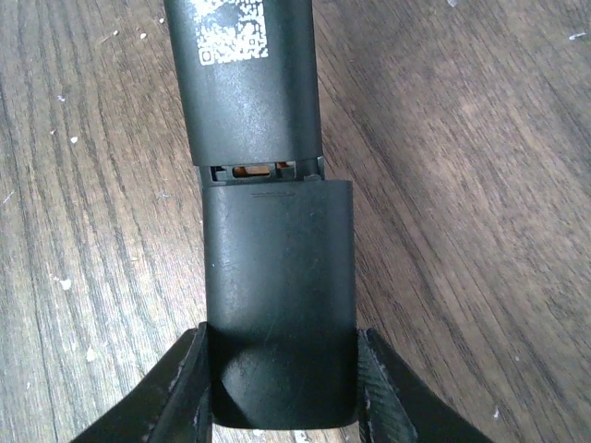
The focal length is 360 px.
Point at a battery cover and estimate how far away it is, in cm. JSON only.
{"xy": [280, 277], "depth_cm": 8.8}
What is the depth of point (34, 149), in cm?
17.5
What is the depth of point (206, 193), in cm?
9.3
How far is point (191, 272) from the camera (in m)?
0.144
